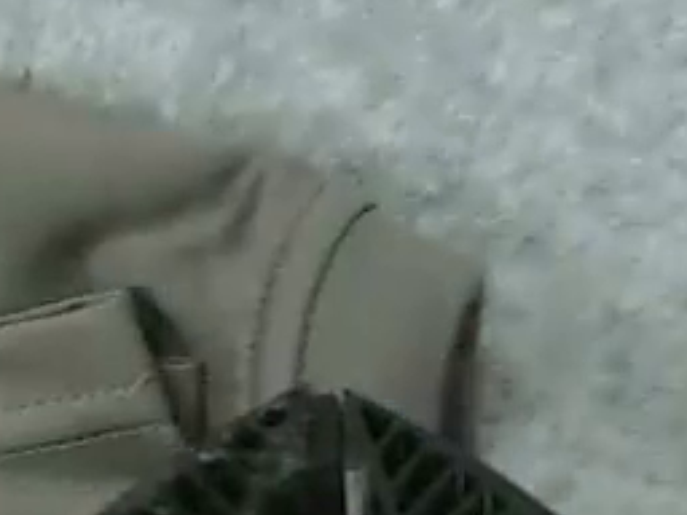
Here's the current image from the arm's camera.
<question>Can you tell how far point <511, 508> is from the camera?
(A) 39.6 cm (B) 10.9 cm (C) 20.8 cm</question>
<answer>B</answer>
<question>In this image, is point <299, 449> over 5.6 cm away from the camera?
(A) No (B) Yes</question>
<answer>B</answer>
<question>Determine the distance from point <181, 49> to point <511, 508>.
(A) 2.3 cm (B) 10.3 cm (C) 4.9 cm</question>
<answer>B</answer>
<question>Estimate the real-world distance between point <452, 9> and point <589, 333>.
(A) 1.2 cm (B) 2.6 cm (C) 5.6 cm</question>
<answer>C</answer>
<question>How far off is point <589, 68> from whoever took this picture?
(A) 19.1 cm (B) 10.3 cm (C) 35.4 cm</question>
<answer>A</answer>
